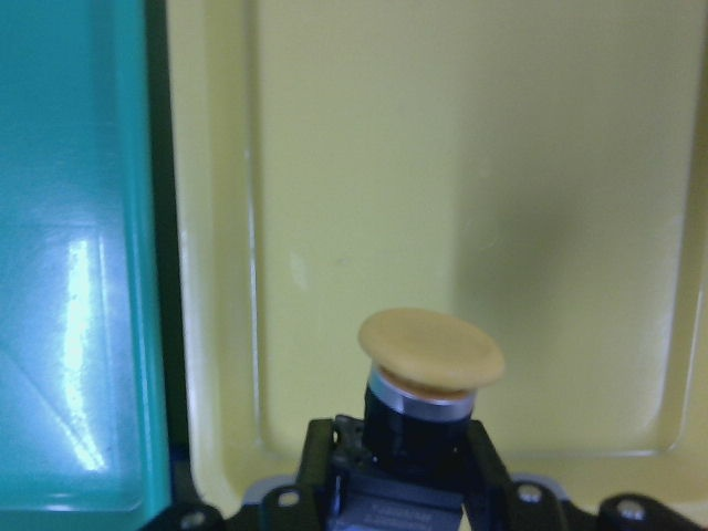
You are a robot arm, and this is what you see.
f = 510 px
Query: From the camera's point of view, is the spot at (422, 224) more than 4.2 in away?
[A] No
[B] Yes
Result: [B]
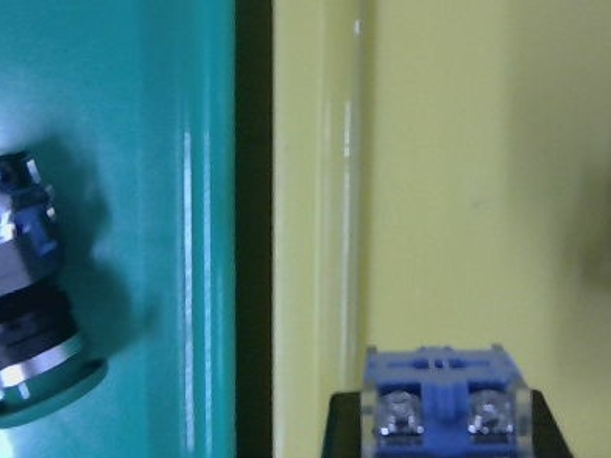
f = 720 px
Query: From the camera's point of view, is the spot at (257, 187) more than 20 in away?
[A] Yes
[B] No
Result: [B]
